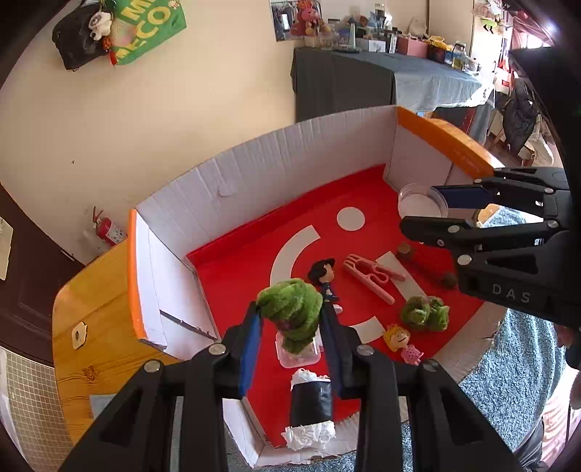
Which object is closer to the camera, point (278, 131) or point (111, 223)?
point (278, 131)

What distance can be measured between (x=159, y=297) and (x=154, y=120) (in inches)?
43.56

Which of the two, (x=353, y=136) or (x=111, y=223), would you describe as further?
(x=111, y=223)

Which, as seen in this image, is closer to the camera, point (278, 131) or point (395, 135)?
point (278, 131)

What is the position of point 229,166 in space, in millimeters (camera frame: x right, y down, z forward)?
(-51, -71, 169)

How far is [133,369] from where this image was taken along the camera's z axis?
0.183m

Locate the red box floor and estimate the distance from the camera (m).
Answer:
[236,261], 0.228 m

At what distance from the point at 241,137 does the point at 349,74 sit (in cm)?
72.1

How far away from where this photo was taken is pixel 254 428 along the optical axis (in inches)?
5.55

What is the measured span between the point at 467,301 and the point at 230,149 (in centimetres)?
25.9

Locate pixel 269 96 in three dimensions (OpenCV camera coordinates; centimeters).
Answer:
(-11.7, -86.1, 101.3)

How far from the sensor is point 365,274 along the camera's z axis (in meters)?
0.203

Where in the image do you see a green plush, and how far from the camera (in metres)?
(292, 312), 0.098 metres

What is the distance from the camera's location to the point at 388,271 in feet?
0.634

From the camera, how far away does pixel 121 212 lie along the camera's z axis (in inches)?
41.71

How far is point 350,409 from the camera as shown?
0.142 m

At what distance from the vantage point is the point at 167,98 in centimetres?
74.5

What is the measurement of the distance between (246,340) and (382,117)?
9.16 inches

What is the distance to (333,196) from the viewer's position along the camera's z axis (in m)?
0.249
